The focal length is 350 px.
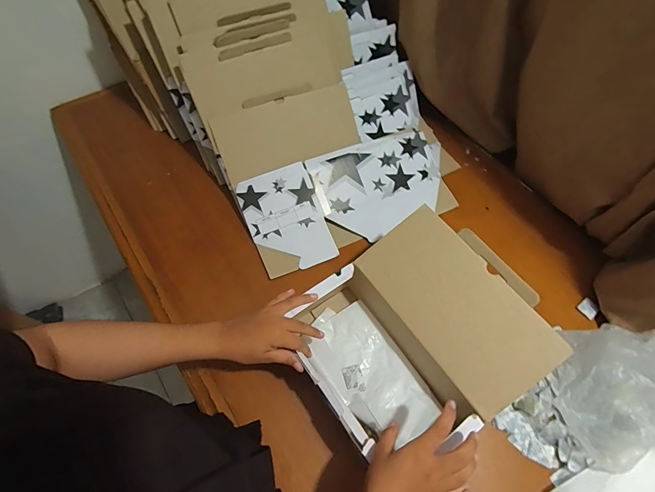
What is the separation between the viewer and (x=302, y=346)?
485mm

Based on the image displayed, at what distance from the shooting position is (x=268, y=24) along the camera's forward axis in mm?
621

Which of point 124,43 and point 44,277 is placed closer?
point 124,43

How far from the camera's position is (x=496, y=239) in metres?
0.697

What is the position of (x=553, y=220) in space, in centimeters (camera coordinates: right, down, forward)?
(46.6, -5.3, 71.8)

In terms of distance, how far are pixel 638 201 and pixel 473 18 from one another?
43.1cm

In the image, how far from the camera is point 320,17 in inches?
25.89

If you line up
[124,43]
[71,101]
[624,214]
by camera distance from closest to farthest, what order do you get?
[624,214] < [124,43] < [71,101]

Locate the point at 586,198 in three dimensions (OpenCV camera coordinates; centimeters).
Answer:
(46.5, -8.5, 62.4)

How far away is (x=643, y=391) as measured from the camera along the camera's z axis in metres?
0.443

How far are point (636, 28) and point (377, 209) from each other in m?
0.445

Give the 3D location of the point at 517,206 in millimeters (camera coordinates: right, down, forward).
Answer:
(403, -84, 738)

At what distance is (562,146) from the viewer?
2.033 ft

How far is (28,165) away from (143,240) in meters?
0.600

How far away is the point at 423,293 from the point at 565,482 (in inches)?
12.69

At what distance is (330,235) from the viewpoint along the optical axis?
67.6 centimetres

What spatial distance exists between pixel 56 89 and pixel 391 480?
1057 millimetres

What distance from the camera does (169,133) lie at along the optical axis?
795 millimetres

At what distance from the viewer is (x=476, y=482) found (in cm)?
49.7

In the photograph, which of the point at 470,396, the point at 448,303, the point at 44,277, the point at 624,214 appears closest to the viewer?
the point at 470,396

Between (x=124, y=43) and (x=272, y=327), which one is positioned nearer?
(x=272, y=327)

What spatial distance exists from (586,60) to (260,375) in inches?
27.16

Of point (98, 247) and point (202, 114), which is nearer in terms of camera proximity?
point (202, 114)
